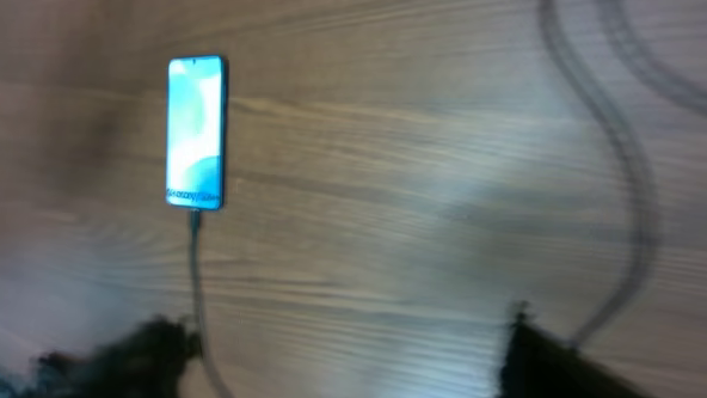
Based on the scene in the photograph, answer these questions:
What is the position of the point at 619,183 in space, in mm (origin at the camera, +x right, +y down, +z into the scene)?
(193, -11, 281)

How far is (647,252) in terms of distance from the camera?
0.277 m

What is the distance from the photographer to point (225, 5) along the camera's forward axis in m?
0.393

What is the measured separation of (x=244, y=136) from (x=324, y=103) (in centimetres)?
9.5

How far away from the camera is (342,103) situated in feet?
1.159

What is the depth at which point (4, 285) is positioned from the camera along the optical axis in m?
0.562

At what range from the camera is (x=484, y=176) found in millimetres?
314

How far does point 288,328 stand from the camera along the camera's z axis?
38.8 centimetres

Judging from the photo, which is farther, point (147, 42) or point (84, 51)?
point (84, 51)

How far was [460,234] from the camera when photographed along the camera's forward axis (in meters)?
0.323

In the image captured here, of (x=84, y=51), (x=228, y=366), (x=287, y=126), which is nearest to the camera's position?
(x=287, y=126)

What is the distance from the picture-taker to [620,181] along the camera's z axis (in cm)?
28.1

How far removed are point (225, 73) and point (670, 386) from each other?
46.0 centimetres

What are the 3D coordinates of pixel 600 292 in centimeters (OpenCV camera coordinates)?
(18.4, 7.0, 28.9)

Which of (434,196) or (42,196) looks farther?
(42,196)

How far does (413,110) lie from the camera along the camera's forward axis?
0.331 metres

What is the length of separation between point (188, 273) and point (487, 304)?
12.46 inches

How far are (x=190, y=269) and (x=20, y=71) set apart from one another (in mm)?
384

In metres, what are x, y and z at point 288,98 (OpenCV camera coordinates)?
(-0.063, -0.097, 0.373)

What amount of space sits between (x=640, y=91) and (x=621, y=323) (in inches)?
6.62

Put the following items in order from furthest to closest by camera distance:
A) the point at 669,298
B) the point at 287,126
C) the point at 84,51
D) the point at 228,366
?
the point at 84,51 > the point at 228,366 > the point at 287,126 > the point at 669,298

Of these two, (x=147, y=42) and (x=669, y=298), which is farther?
(x=147, y=42)

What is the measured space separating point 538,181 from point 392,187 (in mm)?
116
